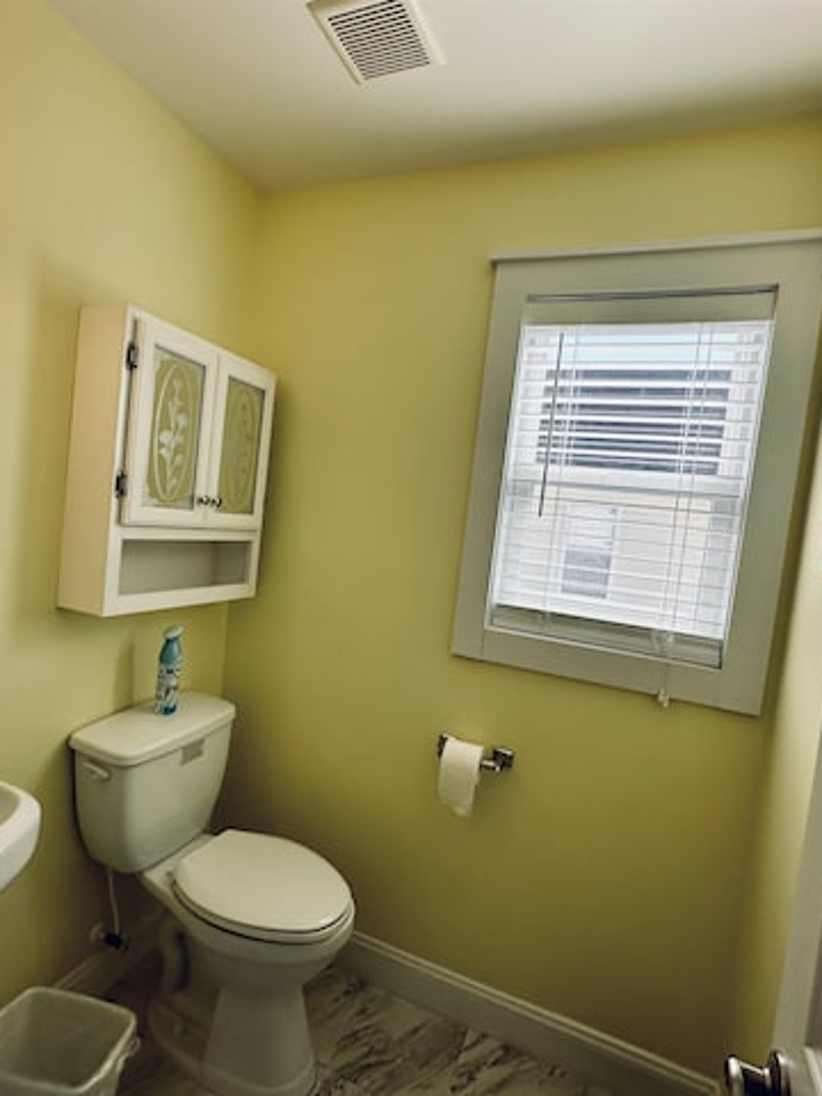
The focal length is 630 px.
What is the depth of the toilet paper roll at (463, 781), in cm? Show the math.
Edge pixels: (466, 741), (456, 815)
Real span ≈ 19.9 cm
Span in pixels = √((466 - 456)² + (815 - 741)²) = 75 px
Distance = focal length · real span / span in pixels = 630 · 19.9 / 75 = 167.2 cm
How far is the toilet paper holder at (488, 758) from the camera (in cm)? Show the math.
Edge pixels: (435, 745), (514, 764)
Real span ≈ 21.9 cm
Span in pixels = √((514 - 435)² + (764 - 745)²) = 81 px
Distance = focal length · real span / span in pixels = 630 · 21.9 / 81 = 170.3 cm
